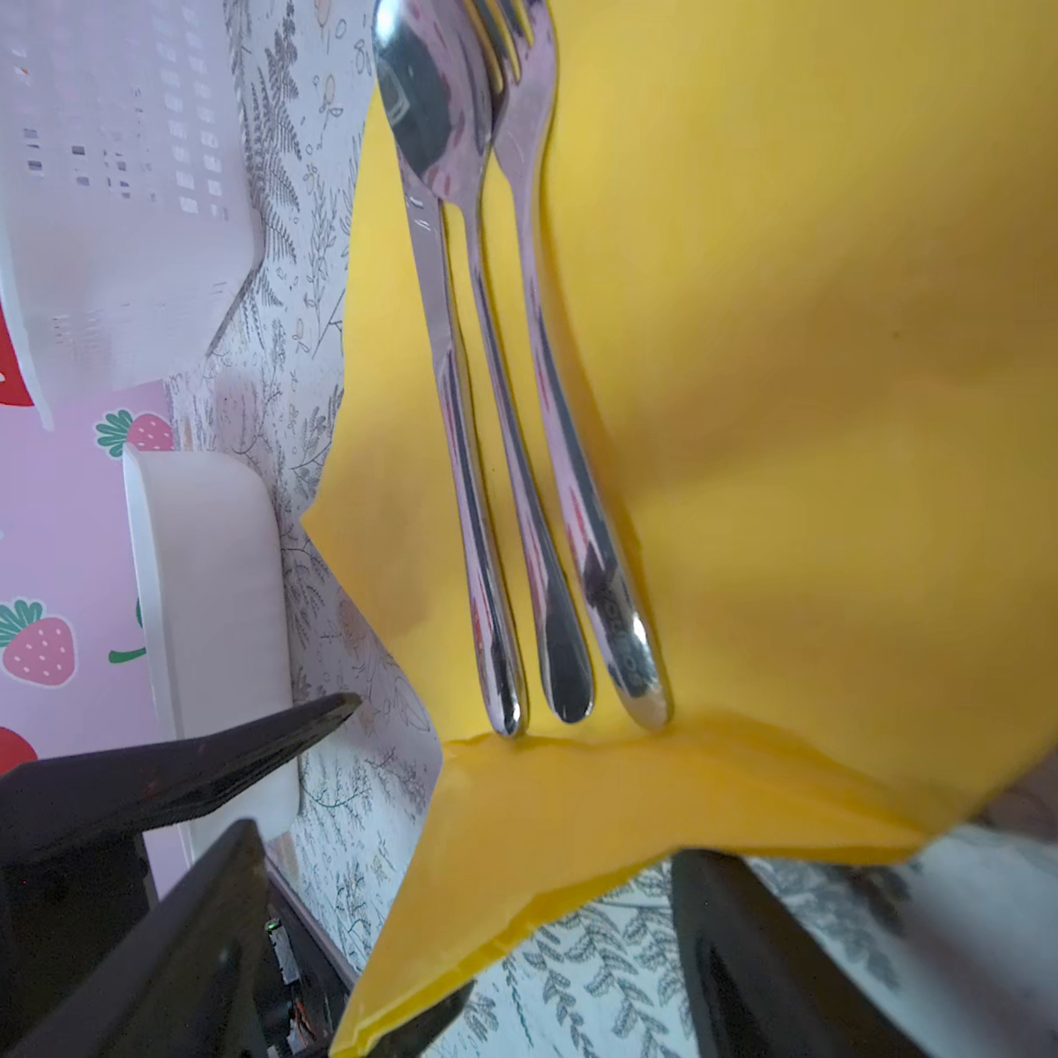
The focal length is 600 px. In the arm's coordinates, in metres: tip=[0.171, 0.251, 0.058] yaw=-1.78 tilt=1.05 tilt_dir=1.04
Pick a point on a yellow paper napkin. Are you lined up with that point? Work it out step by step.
Yellow paper napkin: at (939, 240)
Going straight down, the gripper lands at: (602, 788)
Offset right in the image ≈ 0.038 m
Offset up in the image ≈ 0.084 m
Image right, in the arm's axes = (cos(yaw), sin(yaw)) = (cos(-1.78), sin(-1.78)) = (-0.208, -0.978)
Image up, in the arm's axes = (-sin(yaw), cos(yaw)) = (0.978, -0.208)
Move = offset right × image right + offset up × image up = 0.038 × (-0.208, -0.978) + 0.084 × (0.978, -0.208) = (0.074, -0.055) m
Target = tip + move = (0.171, 0.251) + (0.074, -0.055) = (0.245, 0.196) m
Distance to move = √(0.074² + (-0.055)²) = 0.092 m
Lined up (within 0.02 m)? 0.092 ≥ 0.02, so no
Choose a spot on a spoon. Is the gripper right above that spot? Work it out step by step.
Spoon: at (428, 49)
Going straight down, the gripper lands at: (602, 788)
Offset right in the image ≈ -0.055 m
Offset up in the image ≈ 0.135 m
Image right, in the arm's axes = (cos(yaw), sin(yaw)) = (cos(-1.78), sin(-1.78)) = (-0.208, -0.978)
Image up, in the arm's axes = (-sin(yaw), cos(yaw)) = (0.978, -0.208)
Move = offset right × image right + offset up × image up = -0.055 × (-0.208, -0.978) + 0.135 × (0.978, -0.208) = (0.143, 0.026) m
Target = tip + move = (0.171, 0.251) + (0.143, 0.026) = (0.314, 0.277) m
Distance to move = √(0.143² + 0.026²) = 0.145 m
Lined up (within 0.02 m)? 0.145 ≥ 0.02, so no
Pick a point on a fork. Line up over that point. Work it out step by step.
Fork: at (521, 38)
Going straight down, the gripper lands at: (602, 788)
Offset right in the image ≈ -0.039 m
Offset up in the image ≈ 0.135 m
Image right, in the arm's axes = (cos(yaw), sin(yaw)) = (cos(-1.78), sin(-1.78)) = (-0.208, -0.978)
Image up, in the arm's axes = (-sin(yaw), cos(yaw)) = (0.978, -0.208)
Move = offset right × image right + offset up × image up = -0.039 × (-0.208, -0.978) + 0.135 × (0.978, -0.208) = (0.140, 0.010) m
Target = tip + move = (0.171, 0.251) + (0.140, 0.010) = (0.311, 0.261) m
Distance to move = √(0.140² + 0.010²) = 0.140 m
Lined up already (within 0.02 m)? 0.140 ≥ 0.02, so no
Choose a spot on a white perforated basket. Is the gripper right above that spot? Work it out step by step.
White perforated basket: at (122, 222)
Going straight down, the gripper lands at: (602, 788)
Offset right in the image ≈ -0.226 m
Offset up in the image ≈ 0.133 m
Image right, in the arm's axes = (cos(yaw), sin(yaw)) = (cos(-1.78), sin(-1.78)) = (-0.208, -0.978)
Image up, in the arm's axes = (-sin(yaw), cos(yaw)) = (0.978, -0.208)
Move = offset right × image right + offset up × image up = -0.226 × (-0.208, -0.978) + 0.133 × (0.978, -0.208) = (0.177, 0.193) m
Target = tip + move = (0.171, 0.251) + (0.177, 0.193) = (0.348, 0.444) m
Distance to move = √(0.177² + 0.193²) = 0.262 m
Lined up (within 0.02 m)? 0.262 ≥ 0.02, so no
